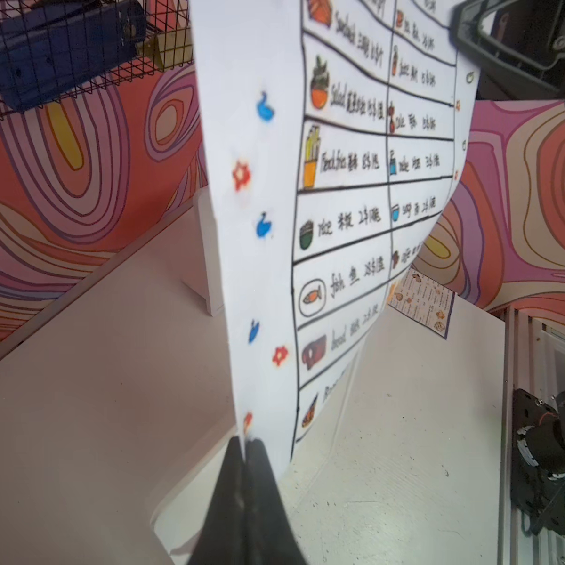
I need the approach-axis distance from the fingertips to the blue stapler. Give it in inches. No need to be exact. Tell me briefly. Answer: 7 inches forward.
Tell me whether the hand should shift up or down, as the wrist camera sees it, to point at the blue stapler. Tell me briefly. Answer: Camera frame says up.
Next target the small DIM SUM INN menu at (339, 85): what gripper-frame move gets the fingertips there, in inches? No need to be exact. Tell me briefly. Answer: 1 inch right, 4 inches up and 2 inches forward from the fingertips.
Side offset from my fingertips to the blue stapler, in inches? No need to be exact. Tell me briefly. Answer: Looks like 5 inches left.
